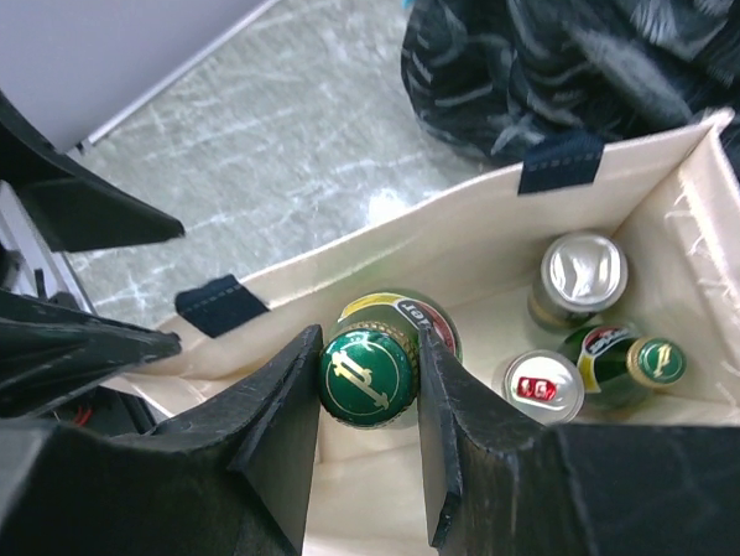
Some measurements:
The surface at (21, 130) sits 255 millimeters from the camera.
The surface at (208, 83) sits 589 millimeters from the camera.
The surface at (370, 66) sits 551 millimeters from the camera.
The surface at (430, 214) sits 244 millimeters from the camera.
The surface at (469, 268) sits 376 millimeters from the camera.
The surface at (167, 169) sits 573 millimeters from the camera.
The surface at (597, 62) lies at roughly 266 millimeters from the camera.
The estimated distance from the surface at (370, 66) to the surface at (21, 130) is 384 millimeters.
